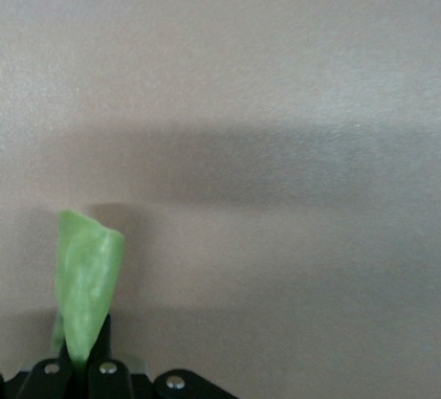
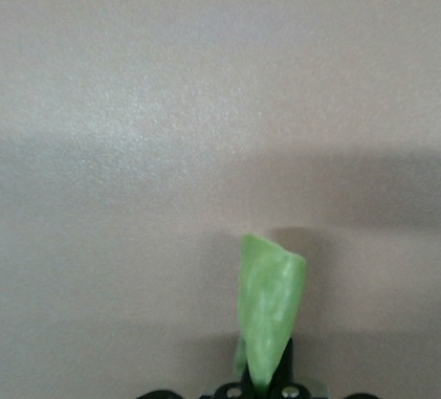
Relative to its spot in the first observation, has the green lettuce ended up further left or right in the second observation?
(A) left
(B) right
B
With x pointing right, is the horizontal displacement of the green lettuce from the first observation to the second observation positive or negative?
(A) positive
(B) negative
A
